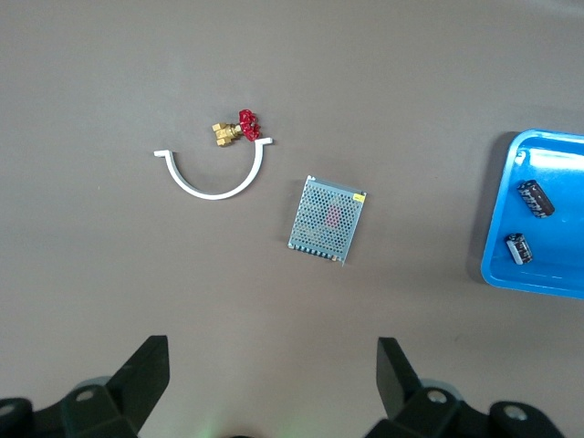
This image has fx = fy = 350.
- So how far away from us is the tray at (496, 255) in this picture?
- 61.6 cm
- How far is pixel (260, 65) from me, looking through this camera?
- 58.1 cm
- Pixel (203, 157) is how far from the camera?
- 61.0 cm
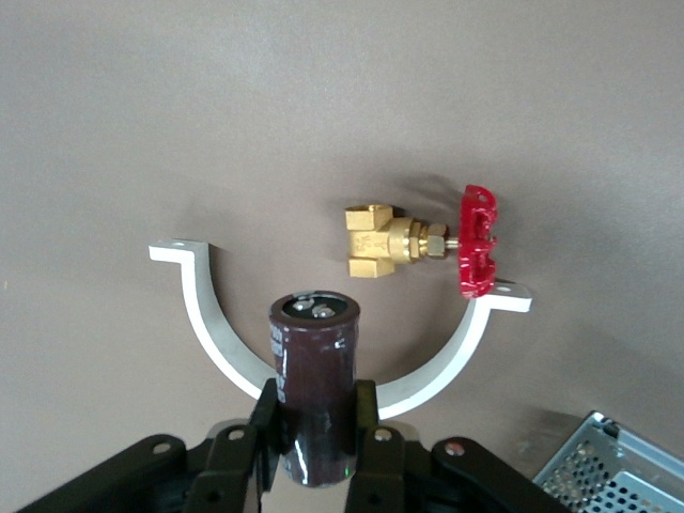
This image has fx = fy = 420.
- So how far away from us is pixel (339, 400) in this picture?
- 13.7 cm
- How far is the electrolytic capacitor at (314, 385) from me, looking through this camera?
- 13.3 cm
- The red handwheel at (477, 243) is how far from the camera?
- 17.1 cm
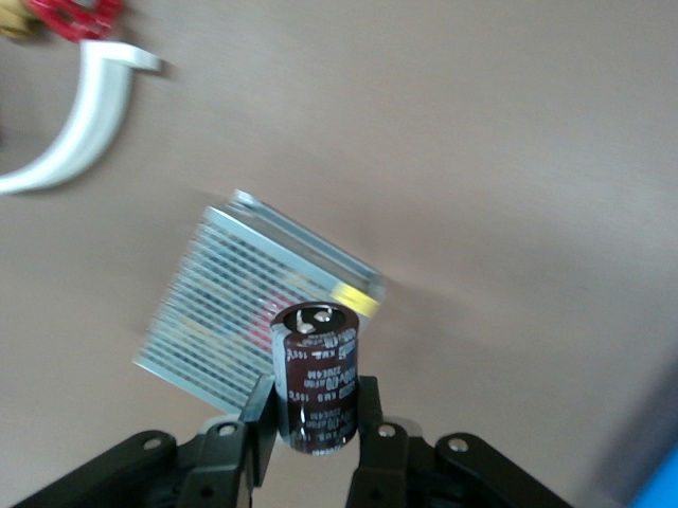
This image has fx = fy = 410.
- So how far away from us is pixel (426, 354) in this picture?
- 26.9 cm
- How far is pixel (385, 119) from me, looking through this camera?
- 23.3 cm
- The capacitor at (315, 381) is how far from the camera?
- 13.6 cm
